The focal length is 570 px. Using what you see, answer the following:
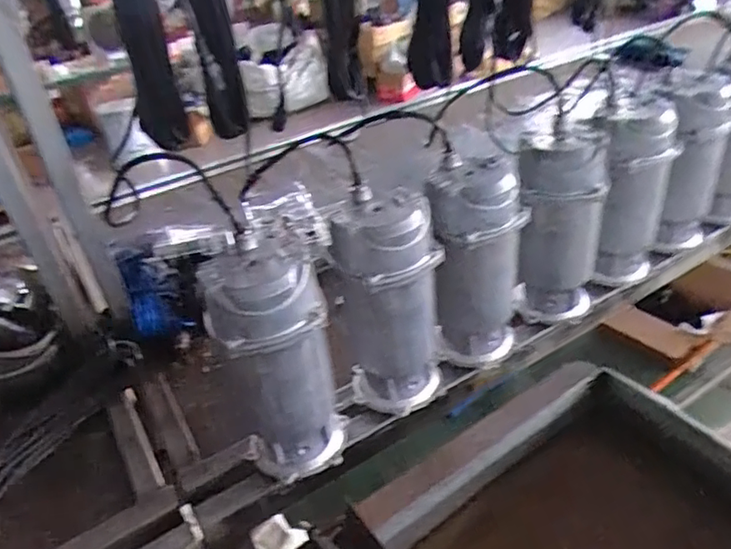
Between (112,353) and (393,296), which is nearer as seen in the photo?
(393,296)

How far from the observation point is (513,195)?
749 mm

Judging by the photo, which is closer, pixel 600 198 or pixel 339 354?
pixel 600 198

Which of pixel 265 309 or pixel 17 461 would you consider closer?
pixel 265 309

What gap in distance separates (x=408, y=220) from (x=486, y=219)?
118 millimetres

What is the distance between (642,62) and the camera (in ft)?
3.647

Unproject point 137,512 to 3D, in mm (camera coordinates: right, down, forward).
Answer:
(-297, 310, 747)

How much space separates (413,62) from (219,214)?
1.979 ft

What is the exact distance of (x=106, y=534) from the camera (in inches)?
29.03

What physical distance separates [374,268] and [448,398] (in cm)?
28.3

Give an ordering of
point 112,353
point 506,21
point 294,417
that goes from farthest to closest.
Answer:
1. point 506,21
2. point 112,353
3. point 294,417

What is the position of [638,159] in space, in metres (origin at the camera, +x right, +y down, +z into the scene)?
(0.412, -0.173, 0.866)

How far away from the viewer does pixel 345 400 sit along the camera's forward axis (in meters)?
0.843

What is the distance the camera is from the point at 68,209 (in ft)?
3.148

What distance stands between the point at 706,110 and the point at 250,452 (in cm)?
90.9

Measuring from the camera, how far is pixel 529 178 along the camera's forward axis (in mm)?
851

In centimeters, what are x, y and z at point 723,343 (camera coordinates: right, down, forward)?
(113.6, 21.8, 181.8)

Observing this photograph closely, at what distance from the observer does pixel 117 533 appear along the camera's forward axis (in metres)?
0.734

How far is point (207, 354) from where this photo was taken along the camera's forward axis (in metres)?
0.973

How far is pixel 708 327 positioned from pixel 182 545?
176.2 cm

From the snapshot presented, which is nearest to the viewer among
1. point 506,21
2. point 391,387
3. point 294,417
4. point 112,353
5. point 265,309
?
point 265,309

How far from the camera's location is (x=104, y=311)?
3.547 ft

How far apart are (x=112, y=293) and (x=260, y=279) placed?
578 millimetres
